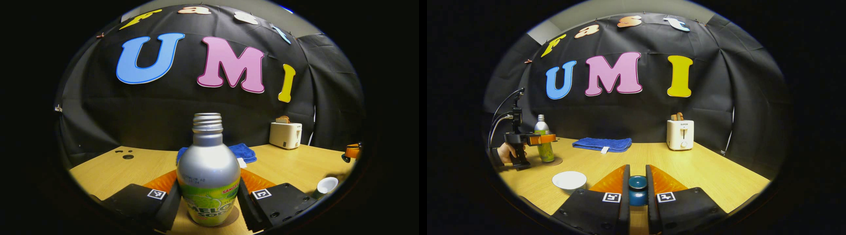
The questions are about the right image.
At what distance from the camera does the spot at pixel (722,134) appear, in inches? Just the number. 21.9
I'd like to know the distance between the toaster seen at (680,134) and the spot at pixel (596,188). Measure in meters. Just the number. 0.500
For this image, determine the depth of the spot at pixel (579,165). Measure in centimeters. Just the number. 33.8
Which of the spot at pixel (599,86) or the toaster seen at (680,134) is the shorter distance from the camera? toaster seen at (680,134)
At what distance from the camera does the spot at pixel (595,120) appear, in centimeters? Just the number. 71.9
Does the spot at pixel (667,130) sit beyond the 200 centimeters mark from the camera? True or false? False.
